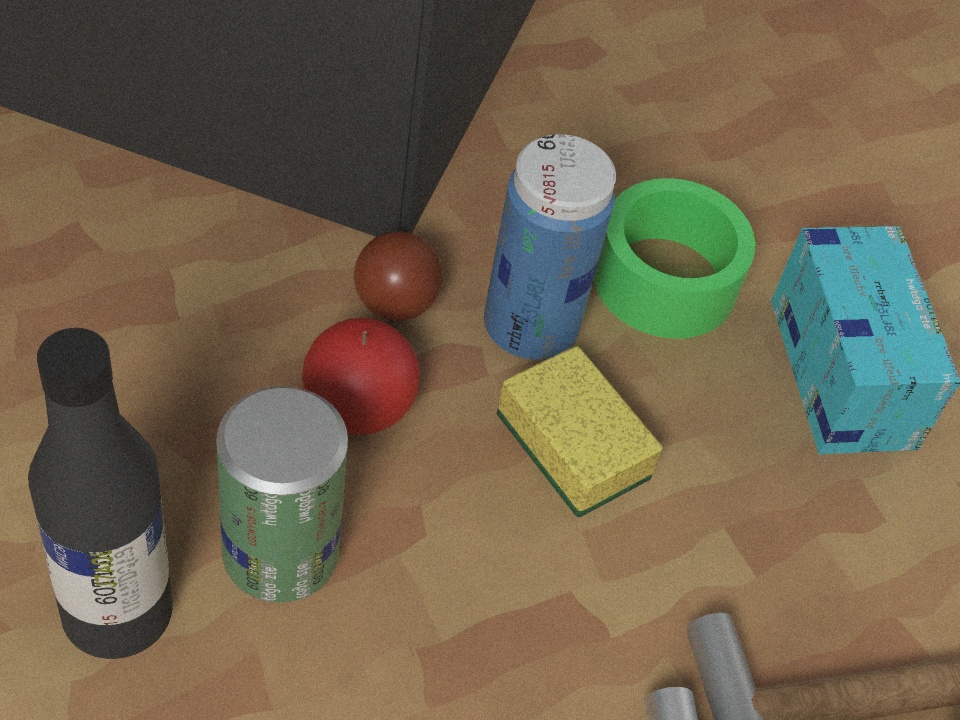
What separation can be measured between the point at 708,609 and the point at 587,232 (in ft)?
0.75

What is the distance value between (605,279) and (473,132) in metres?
0.17

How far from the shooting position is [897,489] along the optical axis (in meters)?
0.92

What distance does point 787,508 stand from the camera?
901mm

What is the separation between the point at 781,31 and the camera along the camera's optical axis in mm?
1174

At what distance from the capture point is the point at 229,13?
887 millimetres

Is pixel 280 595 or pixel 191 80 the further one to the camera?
pixel 191 80

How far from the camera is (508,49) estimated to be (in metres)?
1.12

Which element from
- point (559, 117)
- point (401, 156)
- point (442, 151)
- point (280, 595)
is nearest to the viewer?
point (280, 595)

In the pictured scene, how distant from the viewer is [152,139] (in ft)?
3.28

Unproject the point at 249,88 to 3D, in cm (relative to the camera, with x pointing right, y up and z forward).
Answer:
(-14.5, 17.1, 93.0)

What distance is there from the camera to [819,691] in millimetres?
801

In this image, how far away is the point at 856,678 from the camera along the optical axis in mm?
810

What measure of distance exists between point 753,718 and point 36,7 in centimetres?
61.6

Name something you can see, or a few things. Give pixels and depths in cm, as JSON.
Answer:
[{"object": "ball", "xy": [398, 276], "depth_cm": 91.1}, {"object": "sponge", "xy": [578, 430], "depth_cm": 87.4}]

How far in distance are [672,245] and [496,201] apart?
0.412ft

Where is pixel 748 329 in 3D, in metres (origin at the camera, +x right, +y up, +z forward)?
(0.179, 0.020, 0.984)

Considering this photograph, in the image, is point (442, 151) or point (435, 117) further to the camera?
point (442, 151)
